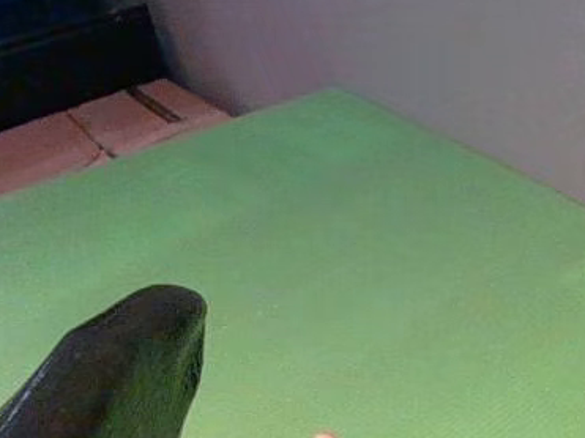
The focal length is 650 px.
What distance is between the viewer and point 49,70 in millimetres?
879

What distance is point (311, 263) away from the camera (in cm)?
39.7

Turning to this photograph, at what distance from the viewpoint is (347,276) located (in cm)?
38.2

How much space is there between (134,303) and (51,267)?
1.188 ft

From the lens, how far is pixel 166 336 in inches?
3.35

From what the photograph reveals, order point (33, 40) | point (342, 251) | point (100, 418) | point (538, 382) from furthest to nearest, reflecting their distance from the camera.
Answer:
point (33, 40) > point (342, 251) > point (538, 382) > point (100, 418)

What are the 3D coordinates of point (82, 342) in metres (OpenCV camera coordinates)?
(-0.025, 0.015, 0.078)

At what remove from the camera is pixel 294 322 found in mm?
355

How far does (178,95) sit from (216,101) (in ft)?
0.179

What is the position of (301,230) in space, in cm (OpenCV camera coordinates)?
(0.7, 0.9, 42.7)

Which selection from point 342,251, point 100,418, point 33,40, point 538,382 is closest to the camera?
point 100,418

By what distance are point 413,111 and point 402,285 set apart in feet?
0.680

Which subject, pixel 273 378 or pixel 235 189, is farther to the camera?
pixel 235 189

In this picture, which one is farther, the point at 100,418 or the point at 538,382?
the point at 538,382

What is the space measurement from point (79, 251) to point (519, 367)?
0.949 ft

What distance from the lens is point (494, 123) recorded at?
0.456m

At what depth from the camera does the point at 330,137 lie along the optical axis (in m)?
0.530

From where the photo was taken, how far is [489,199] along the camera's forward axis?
430 mm

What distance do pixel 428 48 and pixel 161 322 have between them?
44.1 centimetres

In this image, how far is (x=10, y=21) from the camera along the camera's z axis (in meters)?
0.916

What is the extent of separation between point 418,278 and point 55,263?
0.765 ft

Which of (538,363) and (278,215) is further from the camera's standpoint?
(278,215)

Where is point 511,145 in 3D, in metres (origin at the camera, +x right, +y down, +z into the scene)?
(0.156, -0.052, 0.448)
